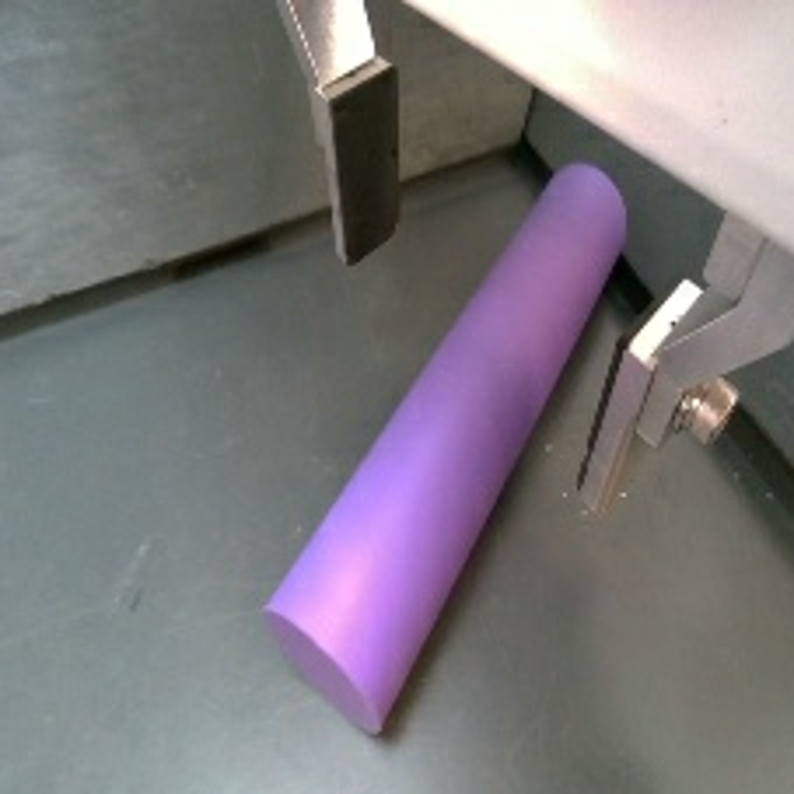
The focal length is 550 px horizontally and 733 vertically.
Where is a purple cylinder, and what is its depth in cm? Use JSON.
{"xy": [369, 589], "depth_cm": 11.4}
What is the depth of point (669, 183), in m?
0.191
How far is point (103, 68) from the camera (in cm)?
19.1
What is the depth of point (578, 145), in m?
0.219
